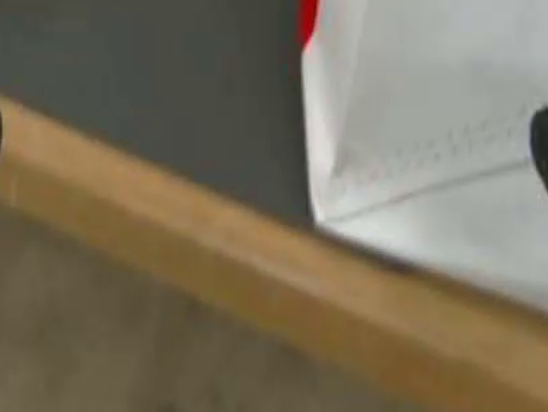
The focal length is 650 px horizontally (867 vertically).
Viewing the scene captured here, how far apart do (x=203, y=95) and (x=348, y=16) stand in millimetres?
73

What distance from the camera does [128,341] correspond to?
105.0 cm

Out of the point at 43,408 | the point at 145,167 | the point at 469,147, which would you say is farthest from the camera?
the point at 43,408

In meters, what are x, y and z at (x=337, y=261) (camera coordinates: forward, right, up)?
(0.211, 0.020, -0.013)

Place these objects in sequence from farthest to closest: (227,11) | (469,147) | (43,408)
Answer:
1. (43,408)
2. (227,11)
3. (469,147)

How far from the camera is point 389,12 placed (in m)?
0.173

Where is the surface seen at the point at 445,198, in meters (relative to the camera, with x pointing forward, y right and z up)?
(0.192, 0.049, 0.002)

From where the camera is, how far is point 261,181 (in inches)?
8.76

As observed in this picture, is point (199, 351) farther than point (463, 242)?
Yes

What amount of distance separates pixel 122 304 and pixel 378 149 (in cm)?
94.4

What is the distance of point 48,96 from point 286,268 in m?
0.097

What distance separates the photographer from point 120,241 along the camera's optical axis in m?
0.220

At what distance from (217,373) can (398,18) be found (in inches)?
36.37

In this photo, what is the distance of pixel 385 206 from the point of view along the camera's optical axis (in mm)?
201

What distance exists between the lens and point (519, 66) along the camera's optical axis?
165mm

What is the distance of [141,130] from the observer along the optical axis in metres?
0.226

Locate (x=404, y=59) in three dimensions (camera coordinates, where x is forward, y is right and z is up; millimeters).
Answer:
(177, 35, 30)

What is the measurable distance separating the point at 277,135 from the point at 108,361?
85.8 cm

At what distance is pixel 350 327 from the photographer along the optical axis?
208 millimetres

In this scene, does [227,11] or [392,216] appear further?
[227,11]

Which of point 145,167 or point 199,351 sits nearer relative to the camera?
point 145,167

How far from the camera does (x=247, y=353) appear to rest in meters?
1.085

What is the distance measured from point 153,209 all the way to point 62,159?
3.5 centimetres
